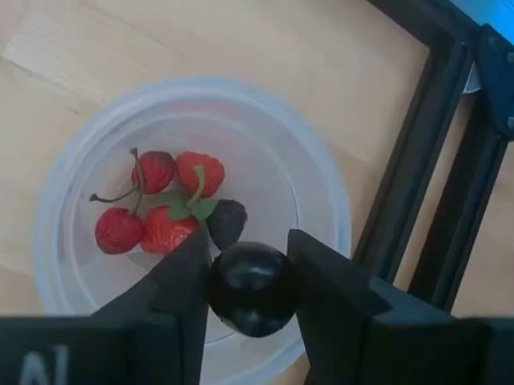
Question: Would the dark round berry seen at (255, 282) need a longer hook than the red strawberry seen at (191, 158) to pull it in to the camera?
Answer: no

Question: In a depth image where larger numbers mean farther from the camera, which would have the smaller value, the red strawberry seen at (191, 158) or the dark round berry?
Answer: the dark round berry

Question: Trimming the picture strip by strip from its bottom, does the red strawberry seen at (191, 158) survive longer than the dark round berry?
Answer: yes

